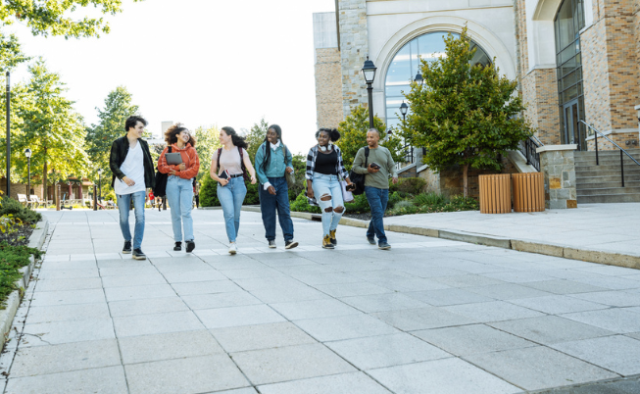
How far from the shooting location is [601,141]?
1989cm

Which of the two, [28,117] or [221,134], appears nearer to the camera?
[221,134]

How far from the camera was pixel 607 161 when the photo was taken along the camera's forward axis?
17927 millimetres

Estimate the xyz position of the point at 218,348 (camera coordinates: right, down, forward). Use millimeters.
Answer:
(-654, 967, 3617)

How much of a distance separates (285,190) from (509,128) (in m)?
9.23

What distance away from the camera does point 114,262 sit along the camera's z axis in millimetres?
7284

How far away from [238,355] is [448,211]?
12.4 meters

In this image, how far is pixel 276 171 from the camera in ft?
27.2

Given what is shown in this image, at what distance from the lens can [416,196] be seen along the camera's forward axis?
1702cm

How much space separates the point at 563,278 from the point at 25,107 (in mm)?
28831

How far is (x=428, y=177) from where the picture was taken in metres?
19.0

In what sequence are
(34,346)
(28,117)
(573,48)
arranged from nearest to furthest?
(34,346)
(573,48)
(28,117)

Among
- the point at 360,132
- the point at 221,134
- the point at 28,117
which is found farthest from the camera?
the point at 28,117

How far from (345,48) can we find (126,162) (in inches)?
855

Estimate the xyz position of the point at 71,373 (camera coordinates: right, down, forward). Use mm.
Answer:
(-1403, 996, 3154)

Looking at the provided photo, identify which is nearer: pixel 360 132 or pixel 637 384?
pixel 637 384

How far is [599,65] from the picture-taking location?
19952 millimetres

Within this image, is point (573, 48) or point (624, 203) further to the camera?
point (573, 48)

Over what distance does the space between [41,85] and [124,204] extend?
32.6m

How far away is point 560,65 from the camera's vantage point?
25060 mm

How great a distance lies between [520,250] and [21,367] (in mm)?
6866

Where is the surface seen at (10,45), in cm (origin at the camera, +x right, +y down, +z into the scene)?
(-1522, -743, 2674)

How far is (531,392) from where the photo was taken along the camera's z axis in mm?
2877
